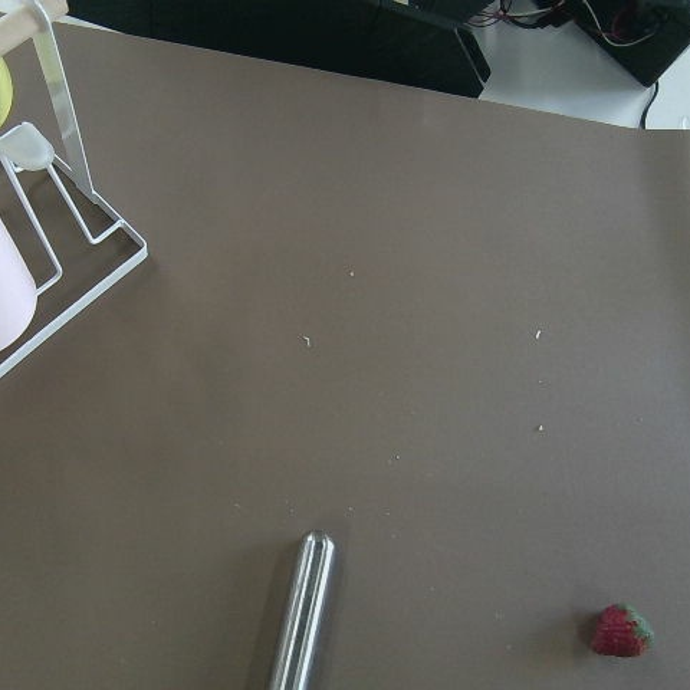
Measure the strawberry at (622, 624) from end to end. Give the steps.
Physical size: about 3.2 cm
Endpoints: (622, 604), (622, 656)
Apparent size = 656 - 604 = 52 px
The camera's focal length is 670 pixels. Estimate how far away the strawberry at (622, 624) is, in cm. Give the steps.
Depth = focal length * physical size / apparent size = 670 * 3.2 / 52 = 41.2 cm
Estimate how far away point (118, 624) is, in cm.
40.1
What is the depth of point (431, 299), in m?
0.497
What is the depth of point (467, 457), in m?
0.464
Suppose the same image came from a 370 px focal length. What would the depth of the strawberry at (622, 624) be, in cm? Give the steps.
Depth = focal length * physical size / apparent size = 370 * 3.2 / 52 = 22.8 cm
